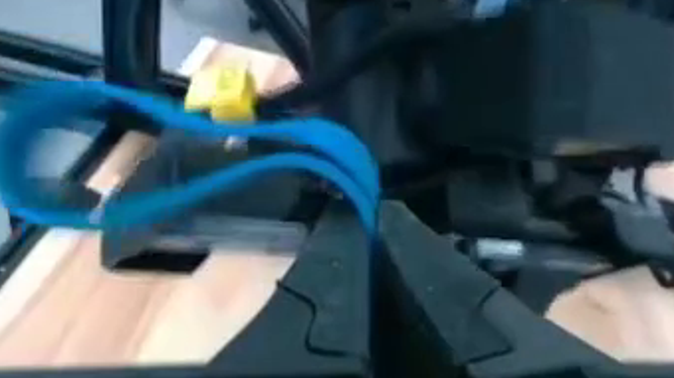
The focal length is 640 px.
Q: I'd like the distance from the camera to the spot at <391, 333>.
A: Its depth is about 8.8 cm.
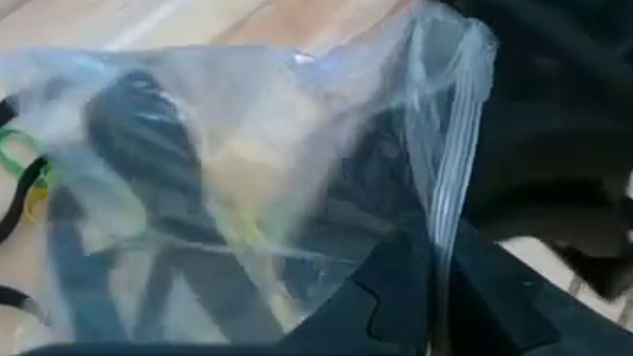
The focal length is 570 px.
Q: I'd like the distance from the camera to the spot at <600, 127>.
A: Its depth is about 11.0 cm.
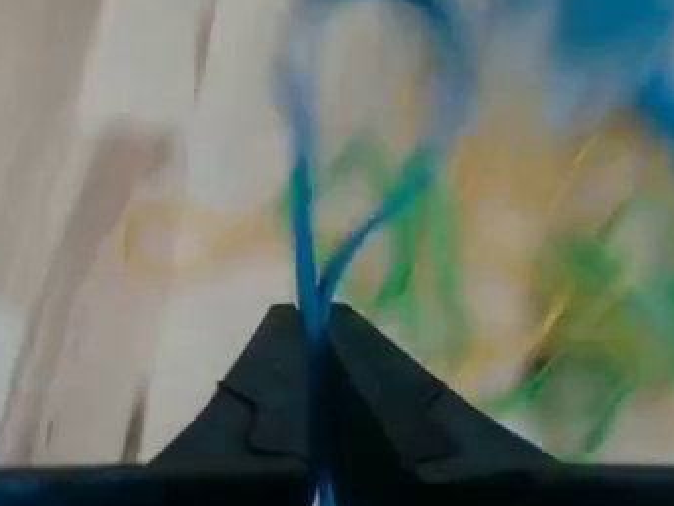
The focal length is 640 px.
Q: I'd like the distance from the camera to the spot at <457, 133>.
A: Its depth is about 26.4 cm.
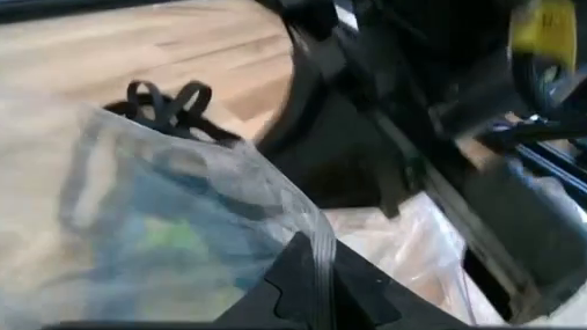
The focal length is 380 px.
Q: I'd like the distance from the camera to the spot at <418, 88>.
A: Its depth is about 13.9 cm.
